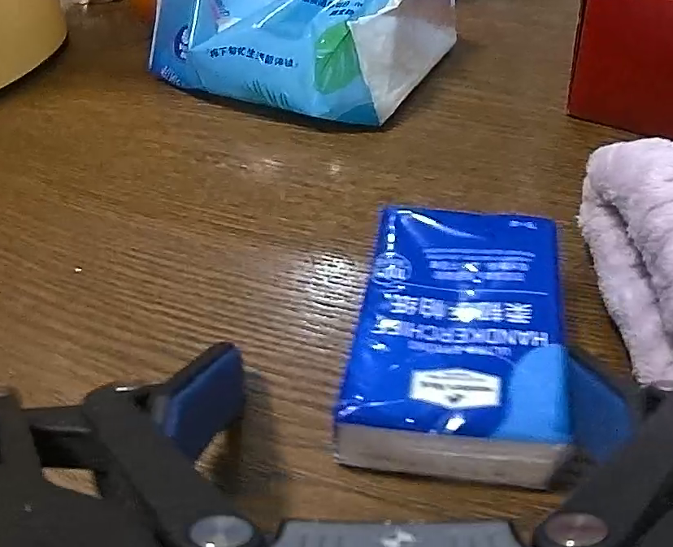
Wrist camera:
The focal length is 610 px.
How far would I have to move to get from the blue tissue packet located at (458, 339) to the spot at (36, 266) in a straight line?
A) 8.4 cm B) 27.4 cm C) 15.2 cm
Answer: C
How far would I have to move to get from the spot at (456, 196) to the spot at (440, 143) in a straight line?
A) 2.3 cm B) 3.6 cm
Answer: B
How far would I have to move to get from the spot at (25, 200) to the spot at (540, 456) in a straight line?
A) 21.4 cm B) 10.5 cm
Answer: A
